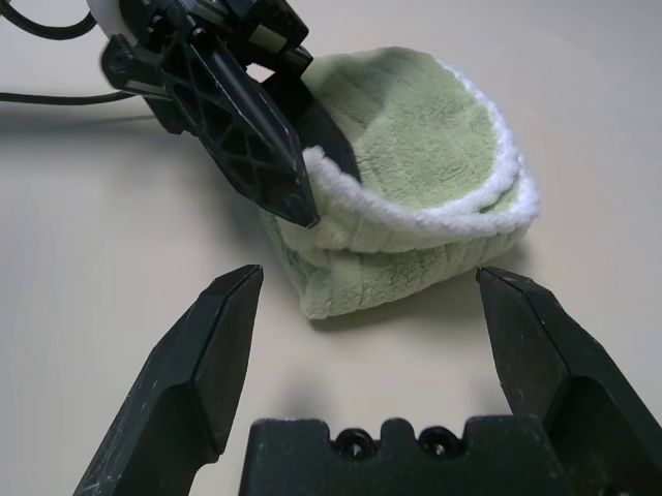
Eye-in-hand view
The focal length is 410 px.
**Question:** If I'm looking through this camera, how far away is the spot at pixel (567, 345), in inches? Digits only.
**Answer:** 3.2

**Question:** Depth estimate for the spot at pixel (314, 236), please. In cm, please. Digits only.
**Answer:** 16.6

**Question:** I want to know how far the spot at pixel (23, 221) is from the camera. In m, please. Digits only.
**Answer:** 0.201

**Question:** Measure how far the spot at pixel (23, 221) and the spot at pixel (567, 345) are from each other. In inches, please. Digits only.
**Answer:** 9.2

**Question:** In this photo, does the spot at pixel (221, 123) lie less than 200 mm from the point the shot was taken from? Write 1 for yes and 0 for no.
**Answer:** 1

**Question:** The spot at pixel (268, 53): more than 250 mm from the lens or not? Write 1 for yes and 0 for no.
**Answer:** 0

